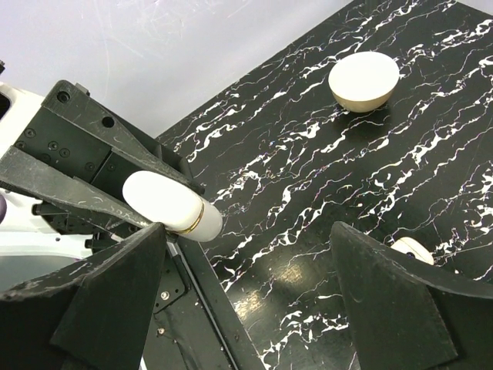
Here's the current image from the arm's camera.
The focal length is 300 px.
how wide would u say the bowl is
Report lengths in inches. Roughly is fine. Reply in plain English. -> Something like 5 in.
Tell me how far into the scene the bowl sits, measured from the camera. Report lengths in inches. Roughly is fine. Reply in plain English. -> Roughly 22 in from the viewpoint.
